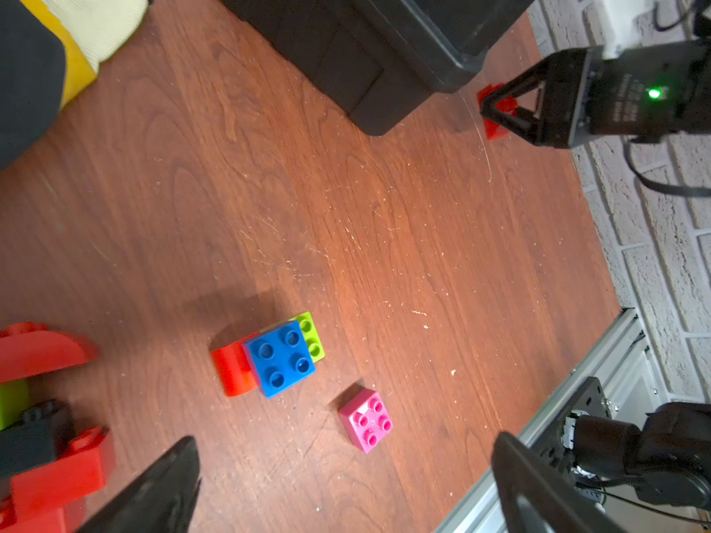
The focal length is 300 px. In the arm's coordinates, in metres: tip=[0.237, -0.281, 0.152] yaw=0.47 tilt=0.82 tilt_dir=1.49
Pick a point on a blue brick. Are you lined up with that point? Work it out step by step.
Blue brick: pixel (280, 358)
Where the gripper would land if lowered straight down: (275, 398)
Offset right in the picture ≈ 0.001 m
Offset up in the picture ≈ 0.021 m
Picture right, in the arm's axes = (cos(yaw), sin(yaw)) = (cos(0.47), sin(0.47)) = (0.892, 0.453)
Picture up, in the arm's axes = (-sin(yaw), cos(yaw)) = (-0.453, 0.892)
Move = offset right × picture right + offset up × picture up = 0.001 × (0.892, 0.453) + 0.021 × (-0.453, 0.892) = (-0.009, 0.019) m
New position = tip + move = (0.237, -0.281) + (-0.009, 0.019) = (0.228, -0.262) m
Distance to move = √((-0.009)² + 0.019²) = 0.021 m
Lined up (within 0.02 m)? 0.021 ≥ 0.02, so no
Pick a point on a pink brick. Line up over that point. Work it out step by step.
Pink brick: pixel (366, 419)
Where the gripper would land if lowered straight down: (275, 398)
Offset right in the picture ≈ 0.083 m
Offset up in the picture ≈ -0.028 m
Picture right, in the arm's axes = (cos(yaw), sin(yaw)) = (cos(0.47), sin(0.47)) = (0.892, 0.453)
Picture up, in the arm's axes = (-sin(yaw), cos(yaw)) = (-0.453, 0.892)
Move = offset right × picture right + offset up × picture up = 0.083 × (0.892, 0.453) + (-0.028) × (-0.453, 0.892) = (0.087, 0.013) m
New position = tip + move = (0.237, -0.281) + (0.087, 0.013) = (0.324, -0.268) m
Distance to move = √(0.087² + 0.013²) = 0.088 m
Lined up before moving (within 0.02 m)? 0.088 ≥ 0.02, so no
